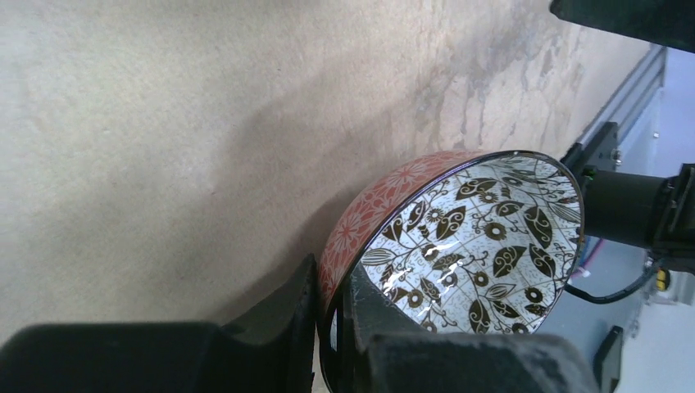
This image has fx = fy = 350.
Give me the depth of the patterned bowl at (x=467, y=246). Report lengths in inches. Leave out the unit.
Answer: 6.8
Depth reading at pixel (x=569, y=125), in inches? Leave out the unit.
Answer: 12.4
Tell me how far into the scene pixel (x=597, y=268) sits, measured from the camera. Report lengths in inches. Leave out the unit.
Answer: 17.7
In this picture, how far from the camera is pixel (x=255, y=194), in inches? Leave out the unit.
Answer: 5.2
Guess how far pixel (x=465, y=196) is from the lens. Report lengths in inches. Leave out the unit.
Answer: 6.4
